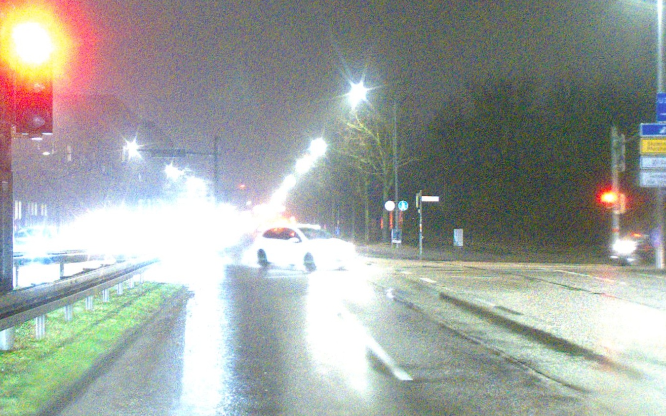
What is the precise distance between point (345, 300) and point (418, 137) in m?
38.5

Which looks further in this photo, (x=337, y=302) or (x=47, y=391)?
(x=337, y=302)

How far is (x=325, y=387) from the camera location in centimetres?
787

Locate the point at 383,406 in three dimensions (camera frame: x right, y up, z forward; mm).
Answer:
(434, -1636, 6887)

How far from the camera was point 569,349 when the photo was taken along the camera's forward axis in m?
10.5

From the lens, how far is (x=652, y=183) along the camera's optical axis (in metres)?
26.7

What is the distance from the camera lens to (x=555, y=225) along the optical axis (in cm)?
5289

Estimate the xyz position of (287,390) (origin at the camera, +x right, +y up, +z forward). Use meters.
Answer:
(-0.44, -1.68, 7.68)

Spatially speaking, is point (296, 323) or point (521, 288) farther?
point (521, 288)

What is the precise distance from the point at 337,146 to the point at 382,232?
795 centimetres

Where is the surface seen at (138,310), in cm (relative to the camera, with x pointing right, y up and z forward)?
(-308, -154, 1244)

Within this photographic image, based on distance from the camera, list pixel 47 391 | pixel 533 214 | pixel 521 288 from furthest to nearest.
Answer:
pixel 533 214, pixel 521 288, pixel 47 391

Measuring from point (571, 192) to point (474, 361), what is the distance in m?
49.8

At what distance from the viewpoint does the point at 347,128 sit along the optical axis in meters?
58.4

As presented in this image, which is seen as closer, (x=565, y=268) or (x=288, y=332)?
(x=288, y=332)

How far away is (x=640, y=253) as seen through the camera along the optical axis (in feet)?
106

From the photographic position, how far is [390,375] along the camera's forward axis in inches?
335

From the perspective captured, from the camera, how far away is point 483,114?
7029 centimetres

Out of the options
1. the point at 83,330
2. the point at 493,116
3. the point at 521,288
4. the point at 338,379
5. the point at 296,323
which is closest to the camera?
the point at 338,379

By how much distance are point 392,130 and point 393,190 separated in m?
5.54

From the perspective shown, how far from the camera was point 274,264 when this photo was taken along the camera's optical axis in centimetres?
2875

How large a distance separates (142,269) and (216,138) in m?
31.0

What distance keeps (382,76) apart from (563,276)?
3730 cm
